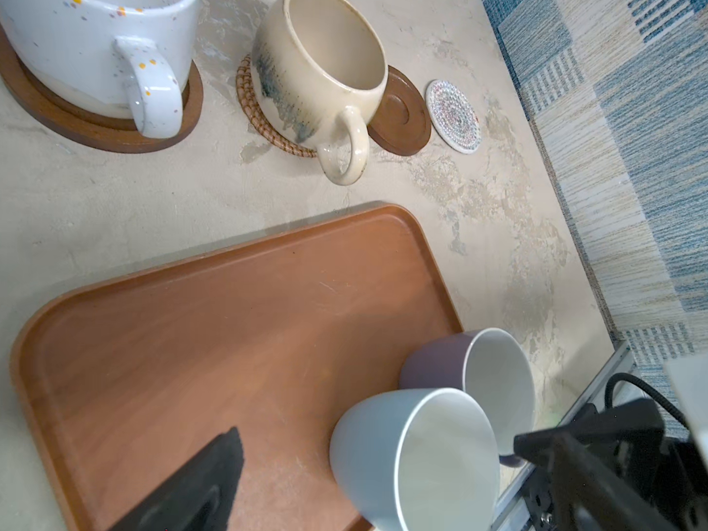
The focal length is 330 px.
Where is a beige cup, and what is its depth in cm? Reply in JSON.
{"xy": [320, 109], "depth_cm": 23.9}
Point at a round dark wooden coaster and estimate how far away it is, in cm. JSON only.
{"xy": [108, 134], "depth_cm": 21.4}
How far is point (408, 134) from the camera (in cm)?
39.3
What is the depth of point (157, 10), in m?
0.160
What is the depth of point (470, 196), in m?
0.449
